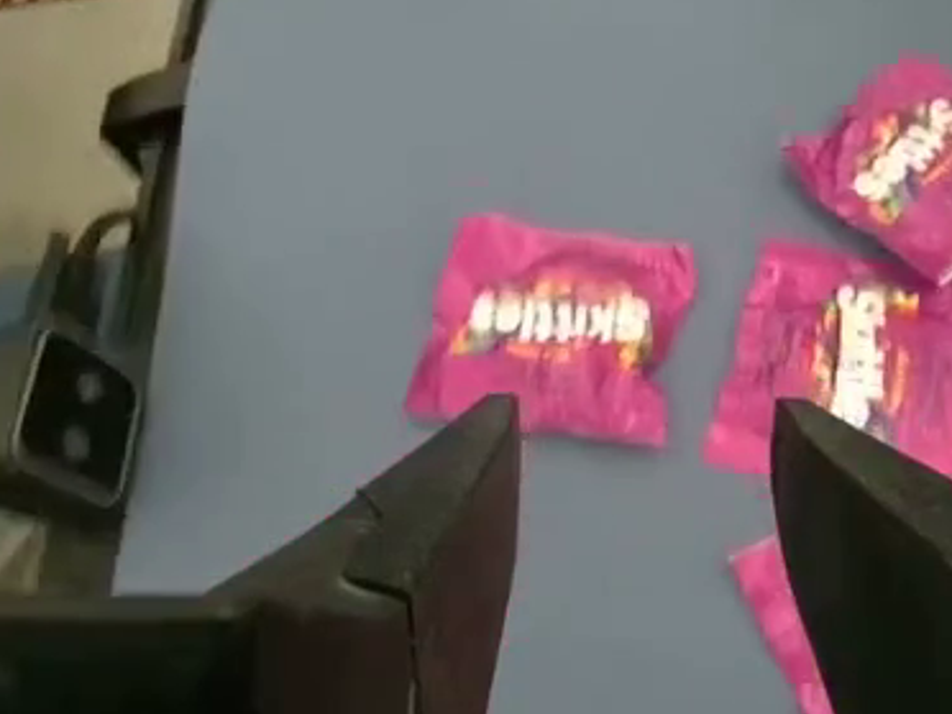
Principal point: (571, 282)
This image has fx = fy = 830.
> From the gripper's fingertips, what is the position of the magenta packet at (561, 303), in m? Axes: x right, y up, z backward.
(-0.015, 0.012, -0.155)
